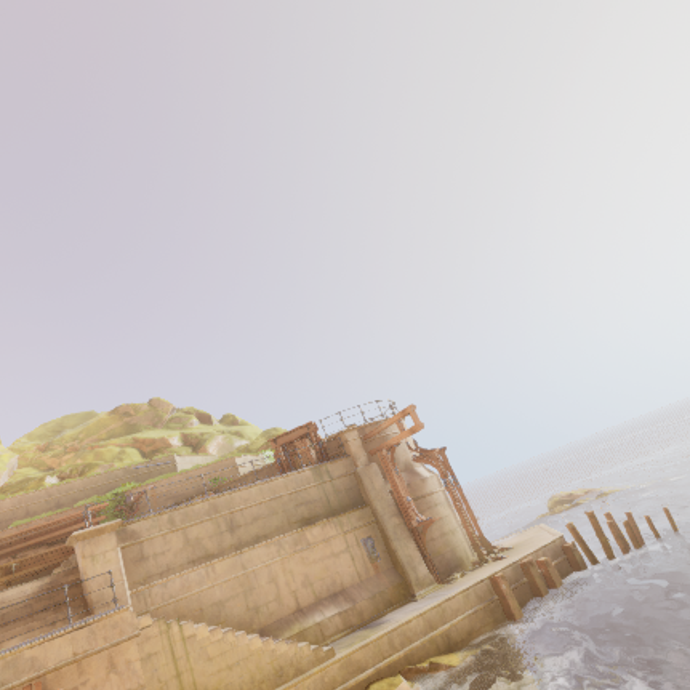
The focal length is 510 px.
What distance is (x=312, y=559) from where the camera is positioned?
19.4 m

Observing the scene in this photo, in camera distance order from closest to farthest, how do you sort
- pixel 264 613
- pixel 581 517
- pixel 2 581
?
pixel 264 613 < pixel 2 581 < pixel 581 517

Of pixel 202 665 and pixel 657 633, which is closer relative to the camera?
pixel 202 665

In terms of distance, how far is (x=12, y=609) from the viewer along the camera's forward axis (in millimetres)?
14855

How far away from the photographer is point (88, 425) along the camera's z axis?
37.4m

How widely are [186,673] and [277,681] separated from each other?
104 inches

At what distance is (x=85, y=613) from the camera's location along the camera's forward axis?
14670 millimetres

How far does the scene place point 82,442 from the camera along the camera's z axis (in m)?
35.7

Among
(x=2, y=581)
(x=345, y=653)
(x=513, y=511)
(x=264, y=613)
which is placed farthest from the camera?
(x=513, y=511)

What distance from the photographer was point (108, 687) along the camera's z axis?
40.3ft

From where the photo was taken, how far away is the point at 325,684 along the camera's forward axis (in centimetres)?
1495

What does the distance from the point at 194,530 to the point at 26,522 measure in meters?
10.5

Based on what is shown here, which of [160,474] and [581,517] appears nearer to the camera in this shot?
[160,474]

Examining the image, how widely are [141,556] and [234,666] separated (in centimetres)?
483

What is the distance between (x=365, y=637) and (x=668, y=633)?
861 centimetres

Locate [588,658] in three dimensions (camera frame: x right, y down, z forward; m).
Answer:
(6.91, 9.16, 16.22)

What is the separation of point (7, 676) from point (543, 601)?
56.9ft

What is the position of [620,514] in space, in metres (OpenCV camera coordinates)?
(18.84, 11.91, 38.94)

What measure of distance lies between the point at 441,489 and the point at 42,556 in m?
17.1

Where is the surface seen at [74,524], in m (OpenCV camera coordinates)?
(-12.79, 8.45, 22.83)

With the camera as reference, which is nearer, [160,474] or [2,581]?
[2,581]

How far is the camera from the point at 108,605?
14.9 m

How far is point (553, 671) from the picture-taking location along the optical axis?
16.2 m
